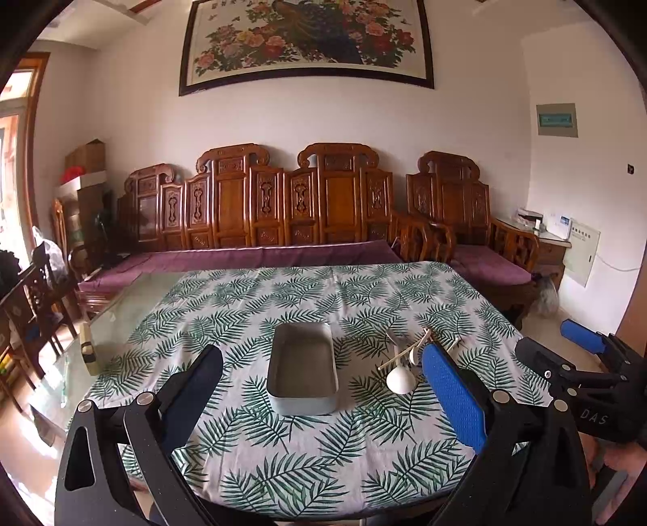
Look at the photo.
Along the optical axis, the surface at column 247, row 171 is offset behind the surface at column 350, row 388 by three feet.
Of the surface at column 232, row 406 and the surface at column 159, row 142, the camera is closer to the surface at column 232, row 406.
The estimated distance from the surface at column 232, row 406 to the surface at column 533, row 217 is seven feet.
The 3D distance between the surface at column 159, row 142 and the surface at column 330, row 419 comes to seven feet.
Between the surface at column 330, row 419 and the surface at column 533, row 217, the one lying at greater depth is the surface at column 533, row 217.
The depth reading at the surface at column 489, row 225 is five feet.
